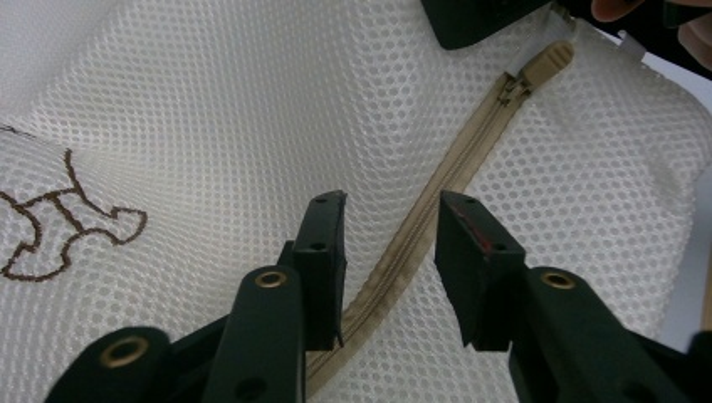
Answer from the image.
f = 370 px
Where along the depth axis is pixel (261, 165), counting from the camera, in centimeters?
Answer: It's 17.9 centimeters away.
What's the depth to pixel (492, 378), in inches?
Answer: Somewhere near 4.7 inches.
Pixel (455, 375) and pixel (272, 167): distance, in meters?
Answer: About 0.119 meters apart.
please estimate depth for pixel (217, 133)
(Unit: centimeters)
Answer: Its depth is about 18.4 centimeters.
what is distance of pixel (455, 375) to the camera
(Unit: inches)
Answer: It's about 4.8 inches away.
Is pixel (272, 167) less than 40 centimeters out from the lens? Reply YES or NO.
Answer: YES
